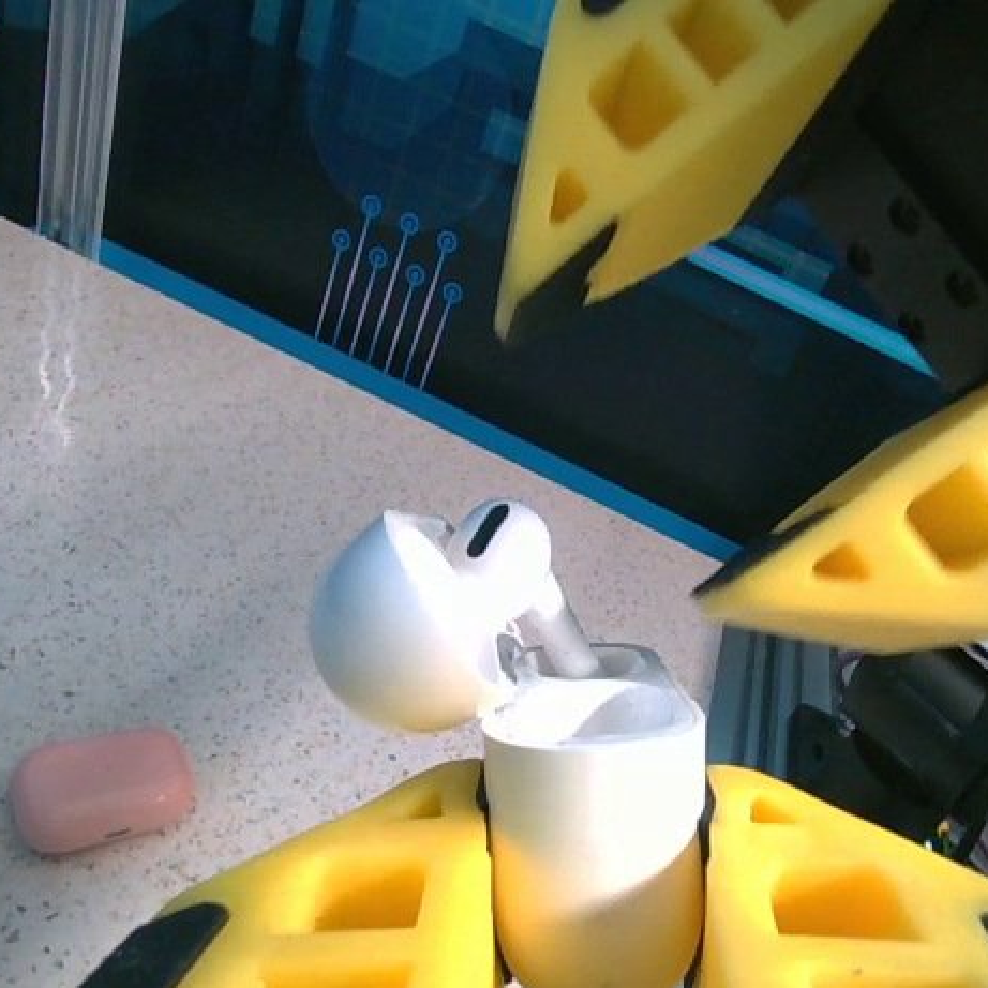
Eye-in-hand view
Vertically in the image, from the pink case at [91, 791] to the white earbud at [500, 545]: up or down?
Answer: Up
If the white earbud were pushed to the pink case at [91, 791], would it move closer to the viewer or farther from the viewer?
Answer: Farther
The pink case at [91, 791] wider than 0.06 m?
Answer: No
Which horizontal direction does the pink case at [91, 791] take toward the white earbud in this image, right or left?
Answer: Right
